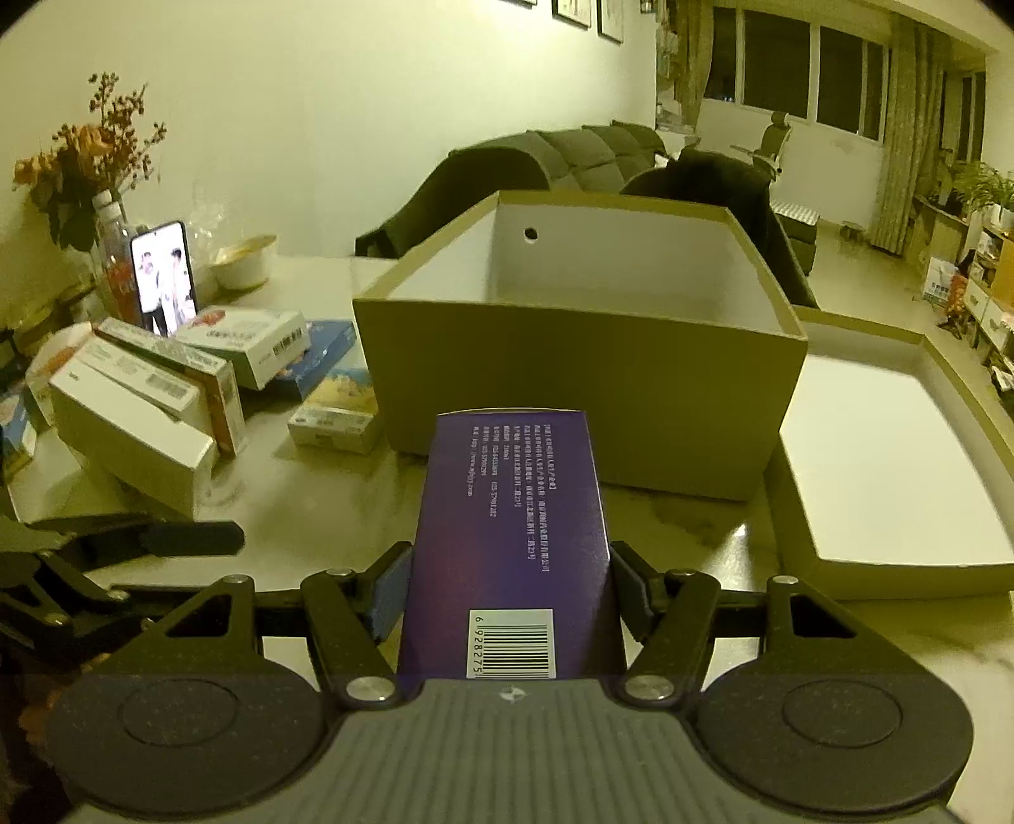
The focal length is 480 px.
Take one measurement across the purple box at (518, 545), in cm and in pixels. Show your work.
Physical size ≈ 4.9 cm
Edges: (415, 545), (607, 545)
Size in pixels = 607 − 415 = 192 px
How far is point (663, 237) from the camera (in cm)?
44.3
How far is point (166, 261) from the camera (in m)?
0.42
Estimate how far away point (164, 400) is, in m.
0.25
